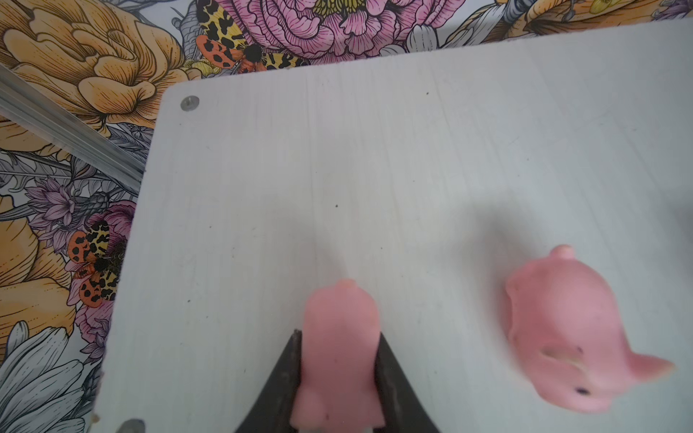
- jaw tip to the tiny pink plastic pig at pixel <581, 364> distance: 7.7 cm
